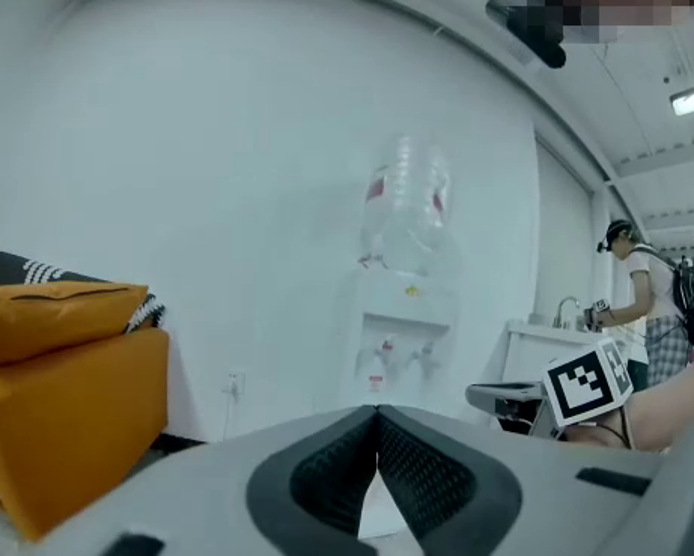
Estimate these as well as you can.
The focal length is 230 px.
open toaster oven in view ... false
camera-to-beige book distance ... no beige book in view
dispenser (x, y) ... (x=404, y=317)
